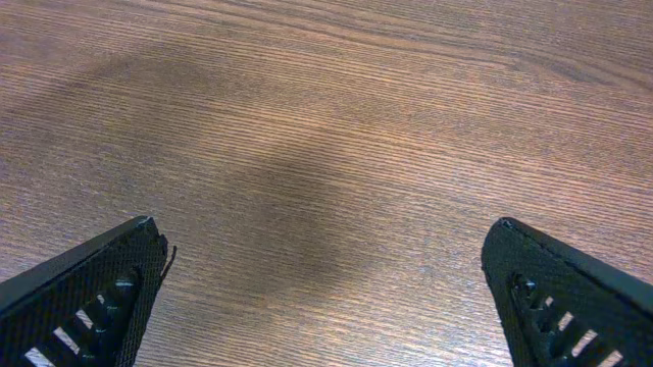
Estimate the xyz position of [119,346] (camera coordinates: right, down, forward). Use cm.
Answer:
(-5.1, 4.1, 8.3)

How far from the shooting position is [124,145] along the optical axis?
19.6 centimetres

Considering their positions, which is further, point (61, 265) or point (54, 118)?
point (54, 118)

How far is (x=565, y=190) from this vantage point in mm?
193

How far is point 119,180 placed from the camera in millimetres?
188

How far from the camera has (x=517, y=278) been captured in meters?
0.088

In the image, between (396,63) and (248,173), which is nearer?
(248,173)

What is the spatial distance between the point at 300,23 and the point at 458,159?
0.464ft

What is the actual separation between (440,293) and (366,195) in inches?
2.53

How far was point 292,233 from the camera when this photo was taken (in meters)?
0.180

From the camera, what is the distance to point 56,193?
0.605 feet

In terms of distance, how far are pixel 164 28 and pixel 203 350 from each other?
0.207 metres

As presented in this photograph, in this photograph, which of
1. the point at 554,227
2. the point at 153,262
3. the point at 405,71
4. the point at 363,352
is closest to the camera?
the point at 153,262

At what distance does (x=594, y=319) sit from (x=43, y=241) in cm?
23.1

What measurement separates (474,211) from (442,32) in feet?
0.429

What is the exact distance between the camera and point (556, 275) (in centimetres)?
7.2

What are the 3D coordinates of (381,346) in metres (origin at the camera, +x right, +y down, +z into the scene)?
(0.028, 0.080, 0.162)

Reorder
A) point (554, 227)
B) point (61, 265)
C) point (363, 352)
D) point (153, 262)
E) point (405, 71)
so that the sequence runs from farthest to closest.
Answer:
point (405, 71), point (554, 227), point (363, 352), point (153, 262), point (61, 265)

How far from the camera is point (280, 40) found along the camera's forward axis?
226 millimetres

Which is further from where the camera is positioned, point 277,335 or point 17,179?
point 17,179

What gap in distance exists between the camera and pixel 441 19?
23.6 cm

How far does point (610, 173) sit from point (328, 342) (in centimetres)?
19.4

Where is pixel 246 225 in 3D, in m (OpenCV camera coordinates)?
(-0.042, 0.024, 0.181)
